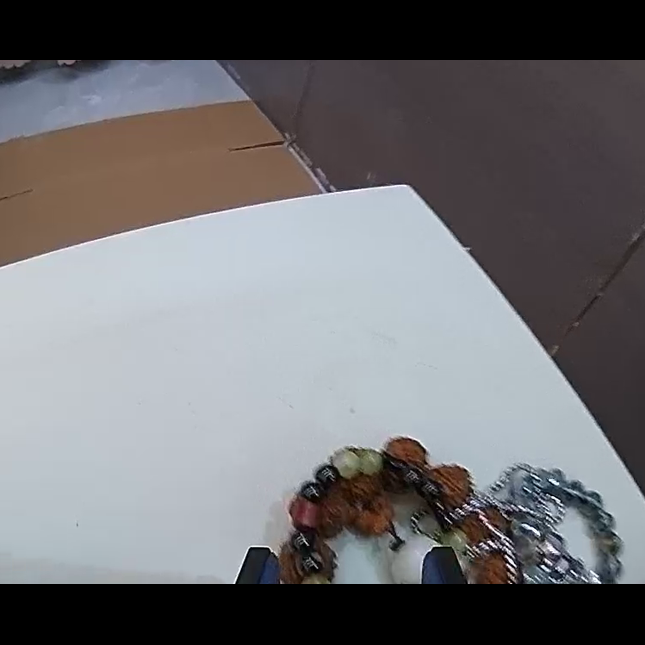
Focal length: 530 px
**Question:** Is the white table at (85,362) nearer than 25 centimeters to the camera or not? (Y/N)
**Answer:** Y

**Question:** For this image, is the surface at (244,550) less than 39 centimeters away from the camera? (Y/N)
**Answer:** Y

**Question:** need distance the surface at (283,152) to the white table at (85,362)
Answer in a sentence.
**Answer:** My estimate is 102.9 centimeters.

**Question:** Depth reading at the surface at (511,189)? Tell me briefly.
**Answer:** Looks like 65.6 centimeters.

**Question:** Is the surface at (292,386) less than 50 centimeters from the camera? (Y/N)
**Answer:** Y

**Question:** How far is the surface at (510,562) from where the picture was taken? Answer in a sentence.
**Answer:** It's about 15.4 centimeters away.

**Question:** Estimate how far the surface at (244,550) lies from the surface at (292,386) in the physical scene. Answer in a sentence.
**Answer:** It comes to 6.7 centimeters.

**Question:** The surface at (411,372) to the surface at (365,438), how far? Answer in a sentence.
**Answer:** It's about 3.9 centimeters.

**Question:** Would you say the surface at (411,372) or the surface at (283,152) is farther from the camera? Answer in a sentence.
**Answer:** The surface at (283,152), it's more distant.

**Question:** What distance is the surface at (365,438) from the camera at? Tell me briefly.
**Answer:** Close to 19.3 centimeters.

